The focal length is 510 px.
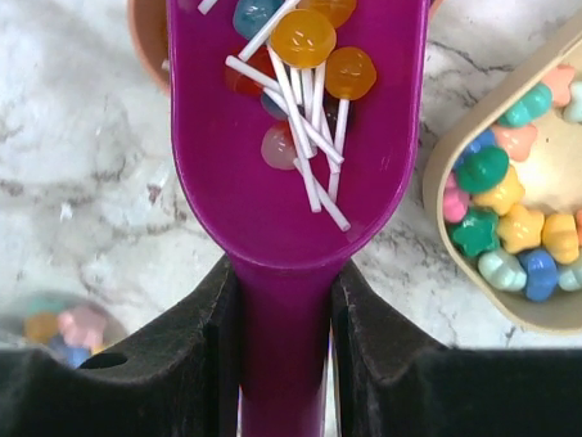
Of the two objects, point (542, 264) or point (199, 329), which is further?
point (542, 264)

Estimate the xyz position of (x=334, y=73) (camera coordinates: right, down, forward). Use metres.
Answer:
(0.011, -0.037, 0.127)

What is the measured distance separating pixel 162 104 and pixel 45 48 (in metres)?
0.060

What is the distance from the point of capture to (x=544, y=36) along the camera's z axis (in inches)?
8.70

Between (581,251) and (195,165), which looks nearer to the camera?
(195,165)

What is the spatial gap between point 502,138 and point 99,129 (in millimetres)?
187

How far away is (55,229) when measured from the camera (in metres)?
0.258

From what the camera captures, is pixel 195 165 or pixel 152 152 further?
pixel 152 152

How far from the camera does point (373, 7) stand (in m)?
0.120

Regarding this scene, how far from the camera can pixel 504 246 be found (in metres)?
0.232

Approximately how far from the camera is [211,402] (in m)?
0.086

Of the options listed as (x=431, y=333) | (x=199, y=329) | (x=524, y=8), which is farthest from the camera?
(x=431, y=333)

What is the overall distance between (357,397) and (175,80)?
81mm

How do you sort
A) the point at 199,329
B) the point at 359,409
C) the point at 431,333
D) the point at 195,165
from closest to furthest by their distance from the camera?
the point at 359,409 < the point at 199,329 < the point at 195,165 < the point at 431,333

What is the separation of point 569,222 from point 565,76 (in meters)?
0.064

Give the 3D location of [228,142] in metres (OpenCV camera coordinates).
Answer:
(-0.017, -0.020, 0.134)

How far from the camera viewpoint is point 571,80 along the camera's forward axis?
210 mm

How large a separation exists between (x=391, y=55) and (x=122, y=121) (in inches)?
6.37

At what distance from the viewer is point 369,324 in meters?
0.092

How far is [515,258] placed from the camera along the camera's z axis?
0.768 feet

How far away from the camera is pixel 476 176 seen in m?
0.206

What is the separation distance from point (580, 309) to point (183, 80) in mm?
198

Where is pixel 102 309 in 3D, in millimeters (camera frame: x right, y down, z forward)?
(-98, 47, 267)
